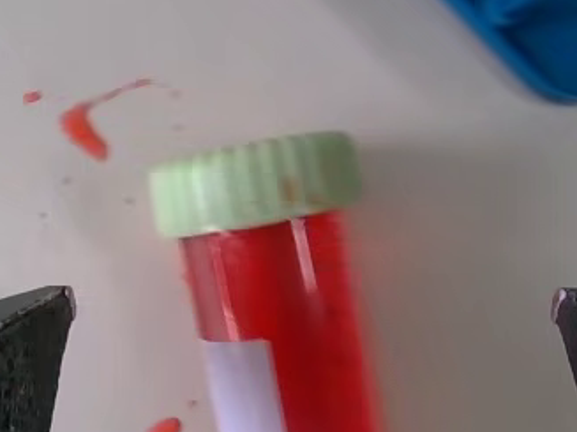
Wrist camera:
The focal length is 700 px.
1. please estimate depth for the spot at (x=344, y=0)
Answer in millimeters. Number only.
135
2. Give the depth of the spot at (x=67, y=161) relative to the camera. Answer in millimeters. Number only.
125
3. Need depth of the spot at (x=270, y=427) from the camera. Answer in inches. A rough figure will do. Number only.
4
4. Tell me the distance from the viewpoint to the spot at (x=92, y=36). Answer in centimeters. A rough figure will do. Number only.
13
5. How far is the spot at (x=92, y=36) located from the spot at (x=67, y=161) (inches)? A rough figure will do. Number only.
1
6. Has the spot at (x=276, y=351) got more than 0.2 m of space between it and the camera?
no
